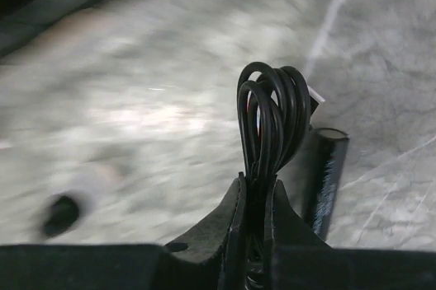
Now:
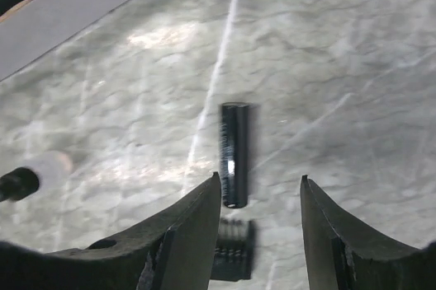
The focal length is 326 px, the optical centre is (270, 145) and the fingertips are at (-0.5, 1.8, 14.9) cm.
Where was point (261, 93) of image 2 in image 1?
[346, 118]
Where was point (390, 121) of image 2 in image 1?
out of view
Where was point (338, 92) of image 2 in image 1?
out of view
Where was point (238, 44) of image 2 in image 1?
[330, 60]
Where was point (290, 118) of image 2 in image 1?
[374, 148]
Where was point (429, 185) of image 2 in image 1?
out of view
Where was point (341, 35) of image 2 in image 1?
out of view
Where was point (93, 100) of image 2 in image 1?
[146, 109]
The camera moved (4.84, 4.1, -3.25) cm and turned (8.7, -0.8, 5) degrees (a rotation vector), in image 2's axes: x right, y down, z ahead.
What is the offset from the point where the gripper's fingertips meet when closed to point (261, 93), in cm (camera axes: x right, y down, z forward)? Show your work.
In image 1: (346, 118)
Lens distortion: small
With the camera's turn undone = (346, 118) rotated by (-8.7, 0.8, -5) degrees = (350, 161)
Shift in x = 350 - 261 = 89 px
Pixels from centre = 350 - 270 = 80 px
Depth = (focal length · move right - pixels from centre · move ahead) / shift = (326 · 4.84 - 80 · (-3.25)) / 89 = (1577.84 - (-260)) / 89 = 1837.84 / 89 = 20.6 cm
Right of the camera = (x - centre x) · depth / focal length = (261 - 270) · 20.6 / 326 = -0.6 cm
Down from the camera = (y - centre y) · depth / focal length = (93 - 145) · 20.6 / 326 = -3.3 cm
From the fingertips = (right, down, depth) - fingertips = (-0.6, -3.3, 20.6) - (-0.5, 1.8, 14.9) = (-0.1, -5.1, 5.7) cm
Between the fingers? no
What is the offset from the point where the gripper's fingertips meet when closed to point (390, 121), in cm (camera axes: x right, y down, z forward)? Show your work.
In image 1: out of view, so can't triangulate
Depth ≈ 21.0 cm
Right of the camera = (x - centre x) · depth / focal length = (390 - 270) · 21.0 / 326 = 7.7 cm
Down from the camera = (y - centre y) · depth / focal length = (121 - 145) · 21.0 / 326 = -1.5 cm
From the fingertips = (right, down, depth) - fingertips = (7.7, -1.5, 21.0) - (-0.5, 1.8, 14.9) = (8.2, -3.3, 6.1) cm
Between the fingers? no
